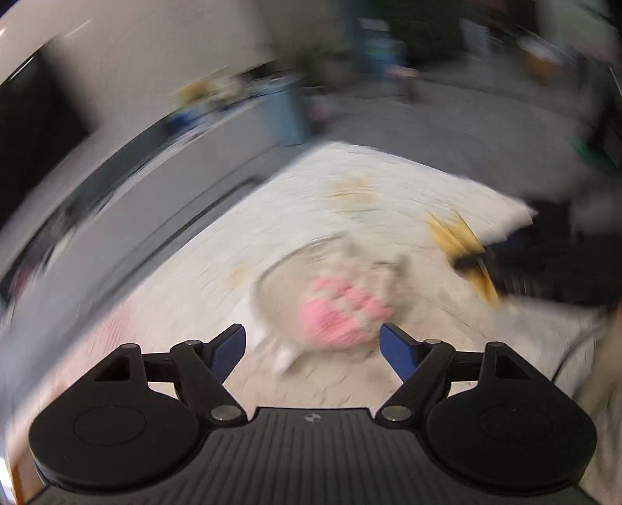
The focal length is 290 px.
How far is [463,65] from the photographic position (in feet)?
7.00

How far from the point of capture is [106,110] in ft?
4.01

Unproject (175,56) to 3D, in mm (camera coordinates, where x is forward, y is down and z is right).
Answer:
(1307, -1282, -852)

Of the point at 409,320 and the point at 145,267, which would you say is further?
the point at 145,267

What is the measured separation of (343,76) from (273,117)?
1029 mm

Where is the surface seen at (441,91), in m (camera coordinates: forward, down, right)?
(1.702, -1.251, 0.936)

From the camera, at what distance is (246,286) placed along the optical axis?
386mm

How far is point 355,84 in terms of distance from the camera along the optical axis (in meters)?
2.23

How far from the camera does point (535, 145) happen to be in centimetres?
102.2

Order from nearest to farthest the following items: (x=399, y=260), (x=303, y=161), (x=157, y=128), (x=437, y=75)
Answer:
(x=399, y=260) < (x=303, y=161) < (x=157, y=128) < (x=437, y=75)

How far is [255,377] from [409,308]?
0.18m

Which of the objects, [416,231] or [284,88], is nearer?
[416,231]

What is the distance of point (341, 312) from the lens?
0.864ft

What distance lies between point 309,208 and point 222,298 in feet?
0.63

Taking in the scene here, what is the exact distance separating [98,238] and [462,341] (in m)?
1.76

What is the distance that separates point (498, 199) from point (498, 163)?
92.2 centimetres

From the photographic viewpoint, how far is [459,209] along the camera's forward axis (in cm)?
35.5

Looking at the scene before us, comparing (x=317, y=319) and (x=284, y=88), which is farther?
(x=284, y=88)

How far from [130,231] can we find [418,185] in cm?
159.8

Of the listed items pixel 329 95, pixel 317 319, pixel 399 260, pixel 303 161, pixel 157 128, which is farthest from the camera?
pixel 329 95

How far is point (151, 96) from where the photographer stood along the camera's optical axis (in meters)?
1.36

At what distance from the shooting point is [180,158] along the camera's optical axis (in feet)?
4.74

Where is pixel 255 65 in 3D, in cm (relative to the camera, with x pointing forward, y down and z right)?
(164.8, -136.8, -40.1)
